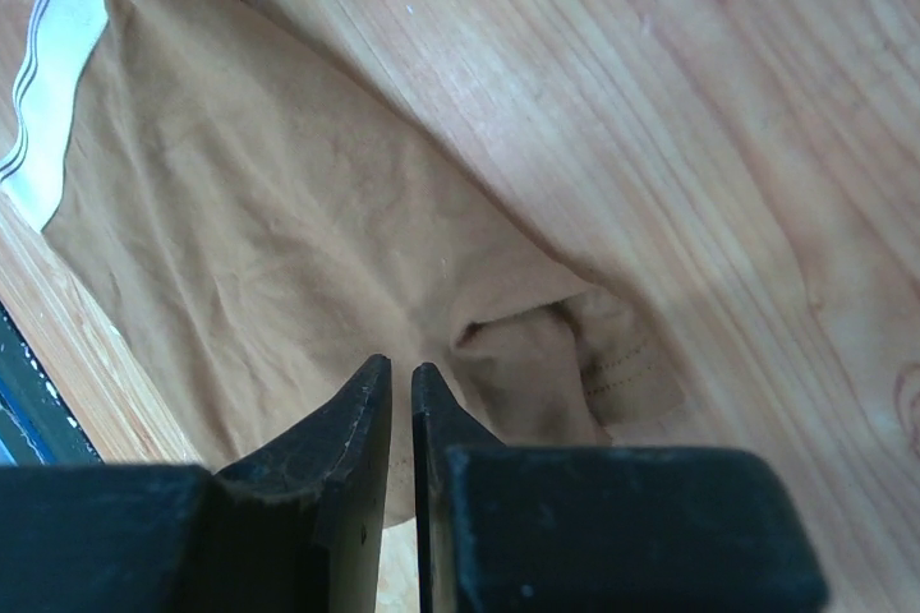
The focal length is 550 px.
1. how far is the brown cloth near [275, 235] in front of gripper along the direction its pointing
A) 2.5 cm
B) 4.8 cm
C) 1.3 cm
B) 4.8 cm
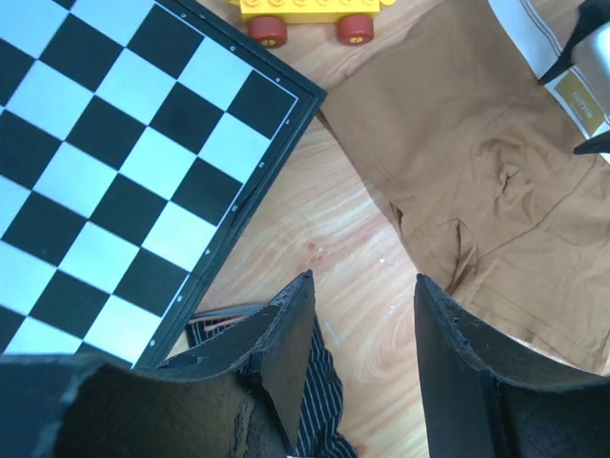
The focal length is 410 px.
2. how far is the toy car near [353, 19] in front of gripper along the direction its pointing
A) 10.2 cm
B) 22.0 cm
B) 22.0 cm
